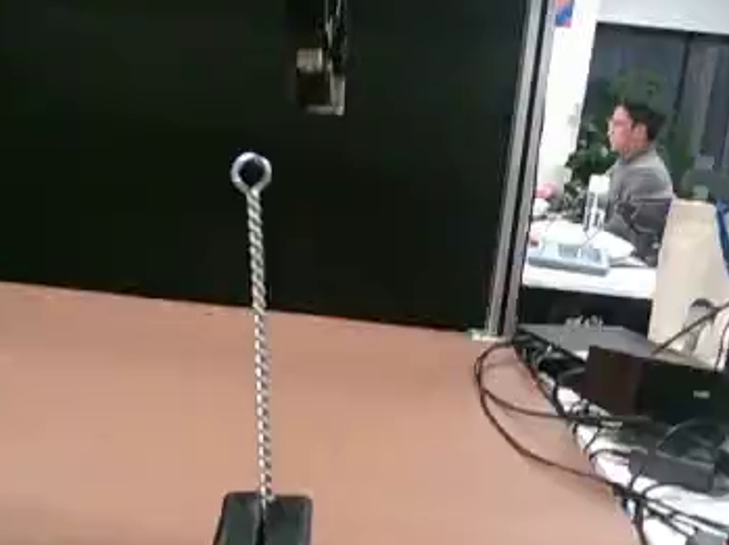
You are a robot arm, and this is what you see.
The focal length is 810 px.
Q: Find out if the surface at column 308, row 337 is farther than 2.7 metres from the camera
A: Nope.
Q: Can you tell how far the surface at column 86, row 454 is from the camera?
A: 0.8 metres.
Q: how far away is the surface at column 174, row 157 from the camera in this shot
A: 1.3 metres.
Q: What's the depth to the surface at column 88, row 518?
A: 0.6 metres.
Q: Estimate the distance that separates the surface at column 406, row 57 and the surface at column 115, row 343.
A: 0.6 metres.
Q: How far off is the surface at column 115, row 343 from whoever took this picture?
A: 1.1 metres.
